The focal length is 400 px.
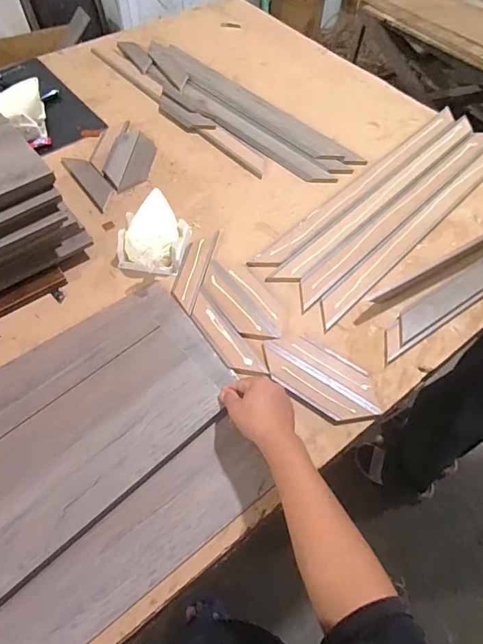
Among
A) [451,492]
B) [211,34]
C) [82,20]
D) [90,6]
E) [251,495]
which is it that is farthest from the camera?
[90,6]

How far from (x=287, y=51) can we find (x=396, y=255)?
71.0 cm

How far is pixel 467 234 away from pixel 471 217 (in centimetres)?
4.7

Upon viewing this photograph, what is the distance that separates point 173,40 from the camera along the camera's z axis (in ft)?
3.584

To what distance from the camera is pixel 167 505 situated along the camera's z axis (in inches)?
19.59

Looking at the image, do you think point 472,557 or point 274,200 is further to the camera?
point 472,557

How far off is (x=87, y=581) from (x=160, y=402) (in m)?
0.215

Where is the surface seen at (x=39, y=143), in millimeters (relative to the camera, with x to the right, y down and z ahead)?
(-443, -392, 863)

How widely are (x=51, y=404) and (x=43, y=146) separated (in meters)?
0.617

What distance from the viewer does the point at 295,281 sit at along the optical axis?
68.4 cm

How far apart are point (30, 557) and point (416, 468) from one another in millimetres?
1027

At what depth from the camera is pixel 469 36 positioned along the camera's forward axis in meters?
1.525

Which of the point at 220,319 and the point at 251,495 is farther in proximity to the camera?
the point at 220,319

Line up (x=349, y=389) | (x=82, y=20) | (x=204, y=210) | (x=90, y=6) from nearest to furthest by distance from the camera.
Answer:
(x=349, y=389) → (x=204, y=210) → (x=82, y=20) → (x=90, y=6)

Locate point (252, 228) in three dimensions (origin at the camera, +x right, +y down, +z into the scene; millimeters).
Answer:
(21, -176, 753)

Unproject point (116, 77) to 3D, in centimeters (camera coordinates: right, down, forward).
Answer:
(-31.5, -61.7, 99.5)

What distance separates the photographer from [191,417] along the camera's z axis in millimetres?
539

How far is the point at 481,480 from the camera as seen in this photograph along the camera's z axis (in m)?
1.272

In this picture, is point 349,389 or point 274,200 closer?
point 349,389

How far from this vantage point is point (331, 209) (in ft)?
2.537

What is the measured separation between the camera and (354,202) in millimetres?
786

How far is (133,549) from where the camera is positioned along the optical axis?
0.469 metres
